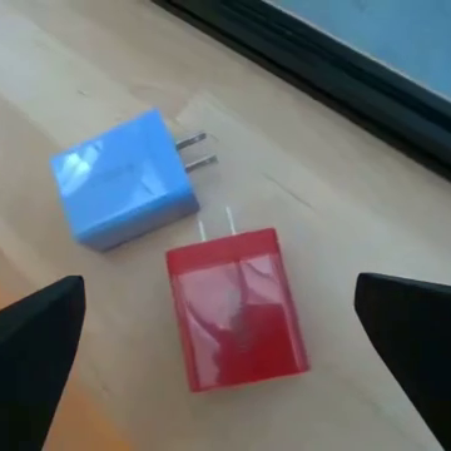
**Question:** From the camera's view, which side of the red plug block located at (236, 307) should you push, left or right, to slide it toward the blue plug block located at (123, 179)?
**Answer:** right

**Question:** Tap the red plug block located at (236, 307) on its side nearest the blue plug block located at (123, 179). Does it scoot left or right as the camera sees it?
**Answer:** right

